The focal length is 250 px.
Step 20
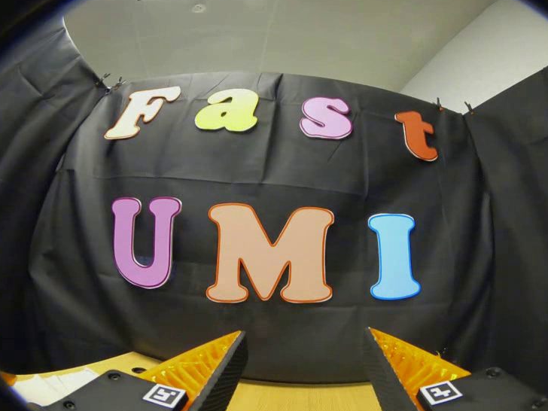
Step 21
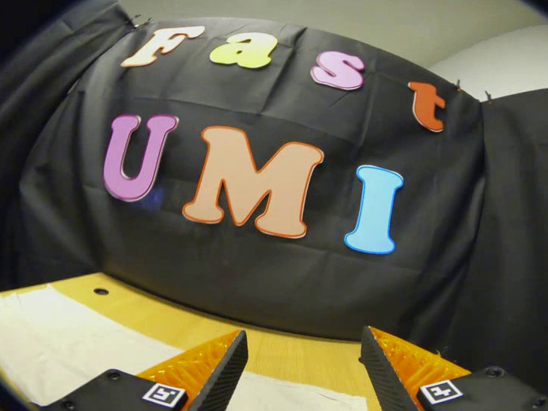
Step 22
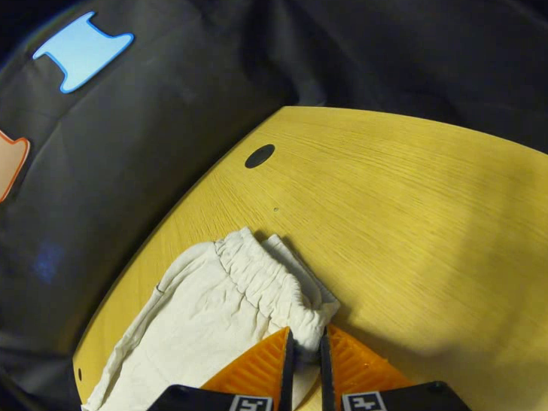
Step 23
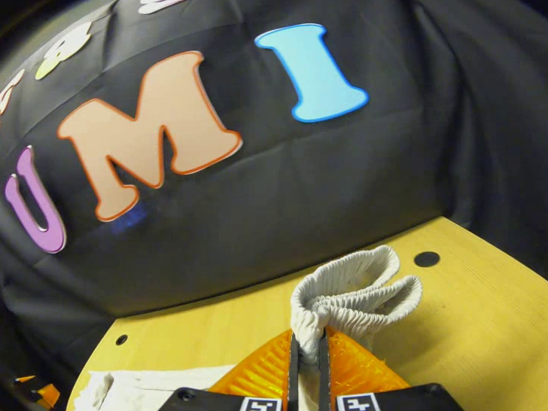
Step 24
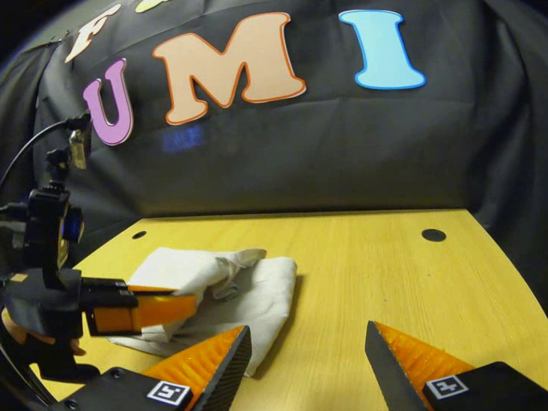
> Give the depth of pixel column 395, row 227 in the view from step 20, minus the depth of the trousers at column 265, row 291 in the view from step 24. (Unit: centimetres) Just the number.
31.7
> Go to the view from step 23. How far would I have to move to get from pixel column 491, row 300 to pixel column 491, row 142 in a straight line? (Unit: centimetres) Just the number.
53.9
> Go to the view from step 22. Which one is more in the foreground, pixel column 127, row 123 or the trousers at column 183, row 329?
trousers at column 183, row 329
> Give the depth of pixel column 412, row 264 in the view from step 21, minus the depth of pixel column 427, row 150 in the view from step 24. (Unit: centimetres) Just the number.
16.4
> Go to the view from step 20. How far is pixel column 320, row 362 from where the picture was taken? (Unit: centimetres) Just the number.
56.2
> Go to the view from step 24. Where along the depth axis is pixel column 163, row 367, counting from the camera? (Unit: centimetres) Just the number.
8.2
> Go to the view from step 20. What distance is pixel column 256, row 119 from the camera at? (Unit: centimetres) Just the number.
77.8
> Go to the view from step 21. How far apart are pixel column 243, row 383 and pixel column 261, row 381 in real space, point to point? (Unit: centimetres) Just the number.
4.3
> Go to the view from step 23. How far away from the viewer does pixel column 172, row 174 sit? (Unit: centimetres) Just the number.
46.8
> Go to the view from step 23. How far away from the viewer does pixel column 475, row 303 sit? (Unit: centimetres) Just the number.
24.9
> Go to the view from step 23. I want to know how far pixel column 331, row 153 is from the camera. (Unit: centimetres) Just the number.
48.8
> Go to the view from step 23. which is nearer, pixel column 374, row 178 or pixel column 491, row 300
pixel column 491, row 300
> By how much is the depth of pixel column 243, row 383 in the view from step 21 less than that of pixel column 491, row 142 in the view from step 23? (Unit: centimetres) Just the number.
11.3
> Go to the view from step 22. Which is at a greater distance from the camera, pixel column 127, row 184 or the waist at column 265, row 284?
pixel column 127, row 184
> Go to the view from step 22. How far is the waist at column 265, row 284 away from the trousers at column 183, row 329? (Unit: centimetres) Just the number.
11.6
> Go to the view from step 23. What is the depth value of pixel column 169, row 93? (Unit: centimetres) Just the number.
40.1
